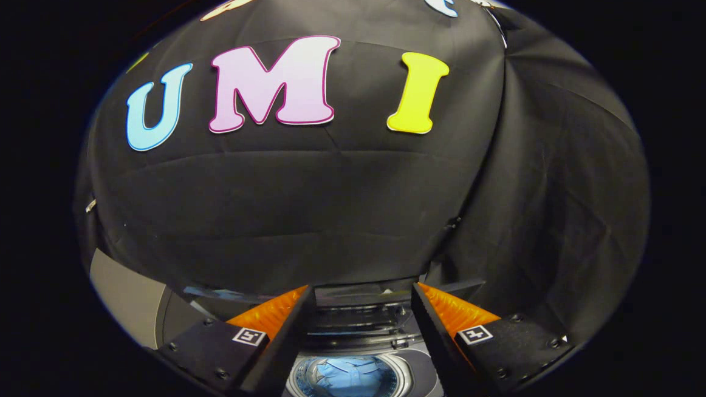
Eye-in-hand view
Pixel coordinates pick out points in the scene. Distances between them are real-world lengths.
1. I want to know how far the spot at x=273, y=222 is from the spot at x=459, y=309. Roughly is fine.
Measured in 3D, the distance from the spot at x=273, y=222 to the spot at x=459, y=309 is 25 inches.
2. I want to know how far the spot at x=244, y=136 is from the spot at x=325, y=246. Roughly is fine.
Measured in 3D, the distance from the spot at x=244, y=136 to the spot at x=325, y=246 is 21 inches.
3. I want to know how far the spot at x=281, y=320 is from the spot at x=334, y=240. Roughly is fine.
Measured in 3D, the distance from the spot at x=281, y=320 to the spot at x=334, y=240 is 25 inches.
4. What depth would a depth sensor at the camera report for the spot at x=406, y=167? Roughly is fine.
The depth of the spot at x=406, y=167 is 24 inches.
5. What depth does the camera see the spot at x=334, y=240 at? Roughly is fine.
Relative to the camera, the spot at x=334, y=240 sits at a depth of 28 inches.
6. Of the spot at x=325, y=246 and the spot at x=281, y=320, is the latter farther from the camera?
No.
7. Does the spot at x=244, y=136 fall at a range of less than 10 inches from the camera?
No.
